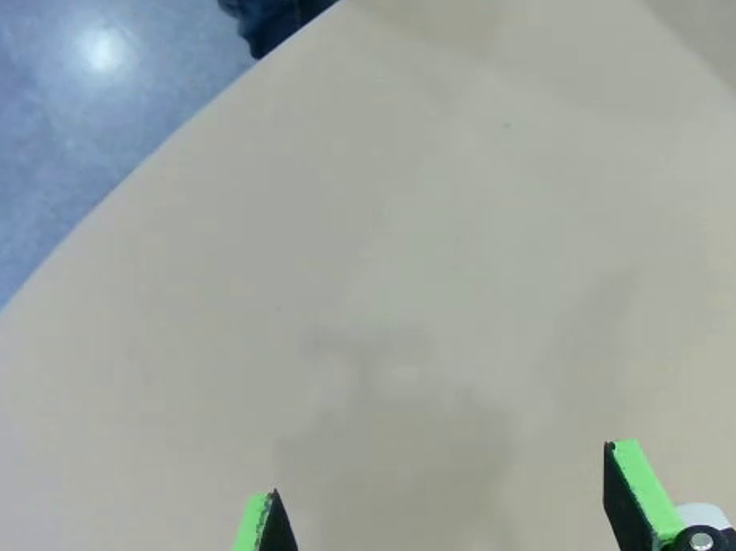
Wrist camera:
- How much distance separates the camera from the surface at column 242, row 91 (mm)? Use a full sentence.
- From where the picture was taken, the surface at column 242, row 91 is about 461 millimeters away.
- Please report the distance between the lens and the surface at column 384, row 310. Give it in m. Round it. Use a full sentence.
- The distance from the camera to the surface at column 384, row 310 is 0.42 meters.
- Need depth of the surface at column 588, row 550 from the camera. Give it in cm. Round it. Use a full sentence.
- The camera is separated from the surface at column 588, row 550 by 38 centimeters.
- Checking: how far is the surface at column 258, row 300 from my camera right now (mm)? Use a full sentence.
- In this image, the depth of the surface at column 258, row 300 is roughly 427 millimeters.
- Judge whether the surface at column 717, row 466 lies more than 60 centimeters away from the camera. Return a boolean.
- false
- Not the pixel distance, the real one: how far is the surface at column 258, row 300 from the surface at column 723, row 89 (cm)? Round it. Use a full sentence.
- From the surface at column 258, row 300 to the surface at column 723, row 89 it is 45 centimeters.
